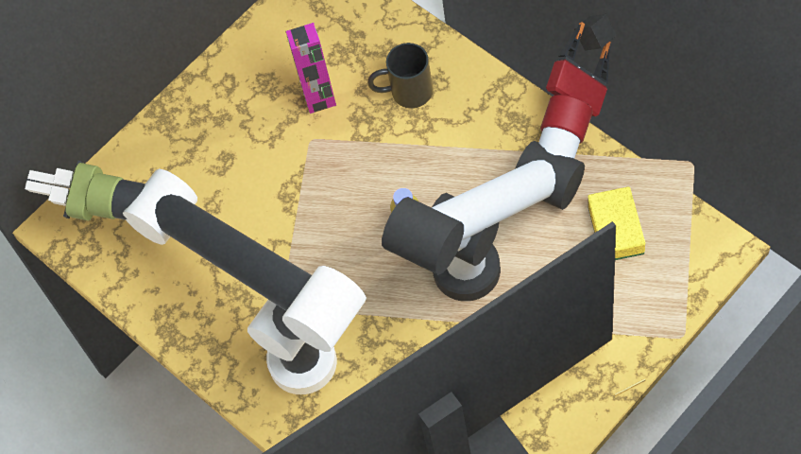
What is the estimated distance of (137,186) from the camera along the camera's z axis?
2.600 m

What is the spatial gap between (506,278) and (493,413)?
0.284 meters

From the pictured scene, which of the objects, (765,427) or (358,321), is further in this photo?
(358,321)

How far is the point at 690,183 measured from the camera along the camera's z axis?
2.679 meters

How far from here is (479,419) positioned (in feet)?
7.907

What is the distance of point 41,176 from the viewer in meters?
2.641

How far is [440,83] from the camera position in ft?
9.230

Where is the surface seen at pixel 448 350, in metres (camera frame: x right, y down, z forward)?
(0.062, 0.160, 2.142)

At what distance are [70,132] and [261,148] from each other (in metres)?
0.317

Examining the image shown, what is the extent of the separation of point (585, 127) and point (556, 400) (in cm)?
45.0

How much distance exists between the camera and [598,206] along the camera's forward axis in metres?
2.633

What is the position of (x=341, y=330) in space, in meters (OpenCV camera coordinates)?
(-0.081, 0.142, 2.272)

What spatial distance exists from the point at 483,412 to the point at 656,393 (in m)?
0.875

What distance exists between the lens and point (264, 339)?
95.79 inches

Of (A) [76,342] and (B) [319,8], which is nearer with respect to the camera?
(B) [319,8]

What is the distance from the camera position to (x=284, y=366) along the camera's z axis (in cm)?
255.3

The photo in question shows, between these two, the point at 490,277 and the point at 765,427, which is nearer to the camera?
the point at 765,427
